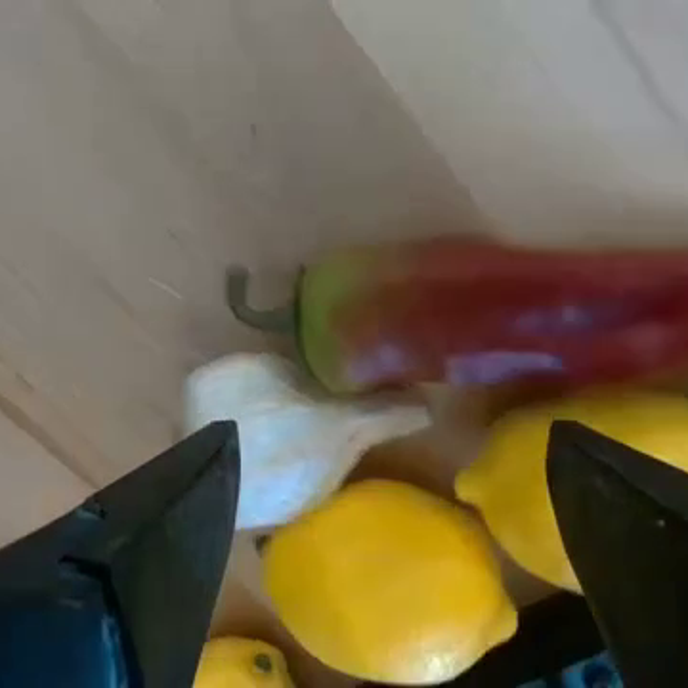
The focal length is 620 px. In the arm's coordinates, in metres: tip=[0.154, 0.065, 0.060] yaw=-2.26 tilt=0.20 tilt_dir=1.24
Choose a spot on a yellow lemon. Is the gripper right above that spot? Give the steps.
Yellow lemon: at (253, 658)
Going straight down, the gripper lands at: (423, 358)
Gap right in the image ≈ -0.050 m
Gap up in the image ≈ -0.119 m
Image right, in the arm's axes = (cos(yaw), sin(yaw)) = (cos(-2.26), sin(-2.26)) = (-0.636, -0.772)
Image up, in the arm's axes = (-sin(yaw), cos(yaw)) = (0.772, -0.636)
Move = gap right × image right + gap up × image up = -0.050 × (-0.636, -0.772) + (-0.119) × (0.772, -0.636) = (-0.060, 0.114) m
Goal = tip + move = (0.154, 0.065) + (-0.060, 0.114) = (0.094, 0.179) m
Length of the move = √((-0.060)² + 0.114²) = 0.129 m
Lined up (within 0.02 m)? 0.129 ≥ 0.02, so no
